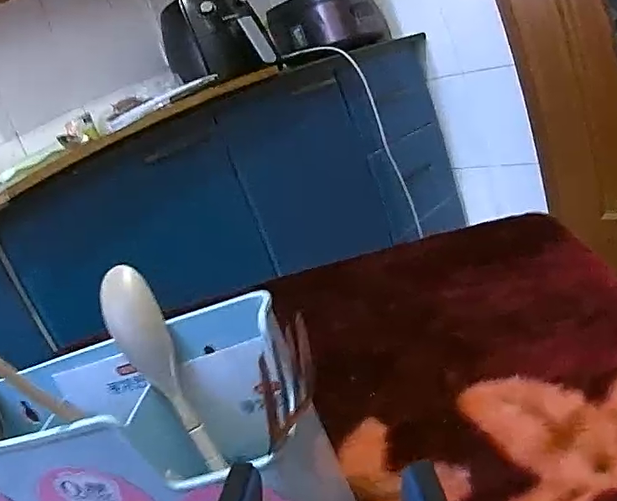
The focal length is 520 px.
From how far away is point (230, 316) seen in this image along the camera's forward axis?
20.8 centimetres

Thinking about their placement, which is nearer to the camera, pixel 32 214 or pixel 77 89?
pixel 32 214

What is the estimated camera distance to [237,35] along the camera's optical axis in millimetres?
1202

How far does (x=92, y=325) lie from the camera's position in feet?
2.627

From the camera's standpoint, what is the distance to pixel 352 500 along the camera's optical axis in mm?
222

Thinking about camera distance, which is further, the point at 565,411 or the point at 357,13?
the point at 357,13

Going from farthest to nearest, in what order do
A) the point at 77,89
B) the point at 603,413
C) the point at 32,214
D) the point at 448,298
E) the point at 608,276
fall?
1. the point at 77,89
2. the point at 32,214
3. the point at 448,298
4. the point at 608,276
5. the point at 603,413

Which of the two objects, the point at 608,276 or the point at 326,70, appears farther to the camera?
the point at 326,70

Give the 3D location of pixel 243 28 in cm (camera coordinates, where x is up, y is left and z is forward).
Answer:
(54.8, 16.0, 117.4)

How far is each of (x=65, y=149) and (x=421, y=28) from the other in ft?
3.395

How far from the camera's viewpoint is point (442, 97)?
4.900 ft

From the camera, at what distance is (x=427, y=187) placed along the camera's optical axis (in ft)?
4.847

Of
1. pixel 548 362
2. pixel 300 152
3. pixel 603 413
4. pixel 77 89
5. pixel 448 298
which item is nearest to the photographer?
pixel 603 413

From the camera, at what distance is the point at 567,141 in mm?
1209

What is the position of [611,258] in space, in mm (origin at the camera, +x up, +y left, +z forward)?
(8, -839, 1262)

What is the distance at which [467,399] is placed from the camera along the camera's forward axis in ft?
0.827

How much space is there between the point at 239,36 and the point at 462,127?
0.714 m

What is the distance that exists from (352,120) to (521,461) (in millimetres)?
1118

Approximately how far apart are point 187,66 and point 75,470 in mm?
1234

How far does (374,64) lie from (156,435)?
4.173 ft

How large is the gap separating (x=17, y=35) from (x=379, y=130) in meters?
1.001

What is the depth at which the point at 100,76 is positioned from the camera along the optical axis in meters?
1.301

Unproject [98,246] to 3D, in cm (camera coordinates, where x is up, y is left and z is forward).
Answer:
(1.7, 34.9, 81.3)
